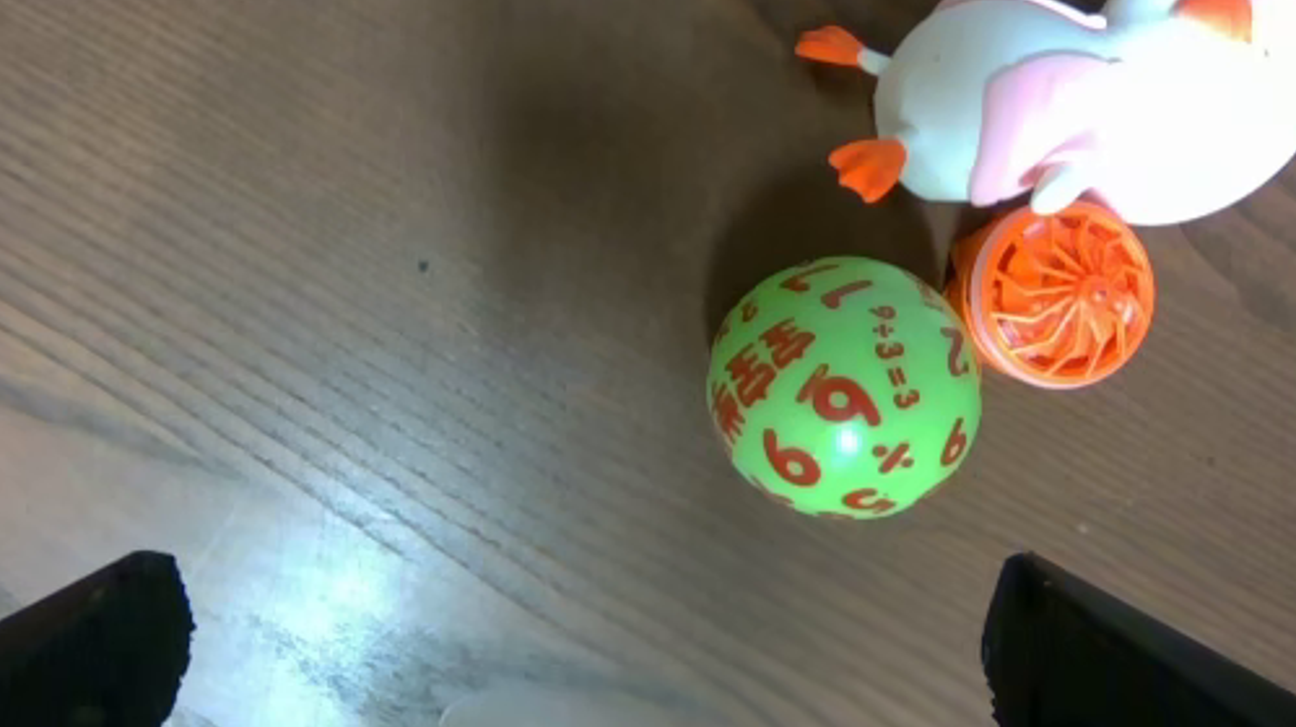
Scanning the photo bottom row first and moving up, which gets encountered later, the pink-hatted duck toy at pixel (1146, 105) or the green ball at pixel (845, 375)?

The pink-hatted duck toy.

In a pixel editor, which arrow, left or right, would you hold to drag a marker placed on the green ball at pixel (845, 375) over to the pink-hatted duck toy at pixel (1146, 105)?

Right.

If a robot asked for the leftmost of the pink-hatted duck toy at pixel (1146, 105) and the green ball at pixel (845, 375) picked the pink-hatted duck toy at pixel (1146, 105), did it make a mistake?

Yes.

